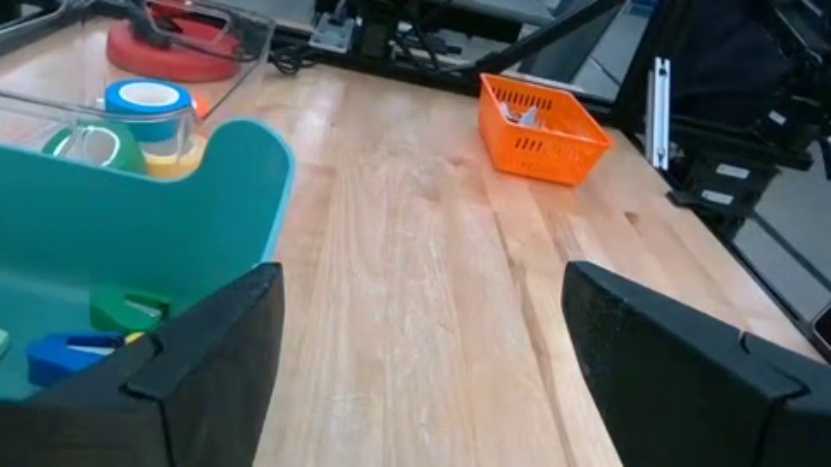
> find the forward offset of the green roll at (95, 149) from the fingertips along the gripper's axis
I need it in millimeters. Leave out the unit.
174
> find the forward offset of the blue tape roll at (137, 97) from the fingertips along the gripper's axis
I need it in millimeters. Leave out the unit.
305
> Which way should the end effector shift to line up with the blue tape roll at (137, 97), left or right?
left
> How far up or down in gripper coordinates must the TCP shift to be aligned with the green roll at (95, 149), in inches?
down 1.0
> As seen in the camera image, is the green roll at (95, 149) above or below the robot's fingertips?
above
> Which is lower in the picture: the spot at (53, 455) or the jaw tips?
the spot at (53, 455)
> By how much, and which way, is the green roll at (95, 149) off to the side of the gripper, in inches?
left 5.9
